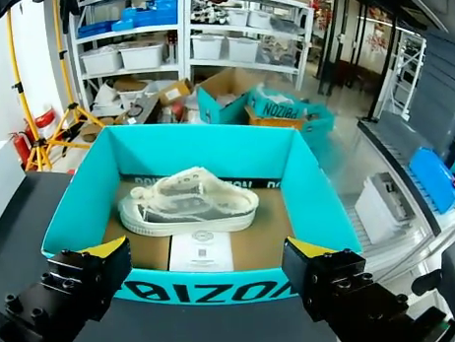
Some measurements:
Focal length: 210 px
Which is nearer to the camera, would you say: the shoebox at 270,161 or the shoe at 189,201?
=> shoe
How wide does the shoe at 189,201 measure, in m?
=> 0.12
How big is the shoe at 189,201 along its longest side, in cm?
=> 27
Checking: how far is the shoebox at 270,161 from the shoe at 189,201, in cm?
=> 21
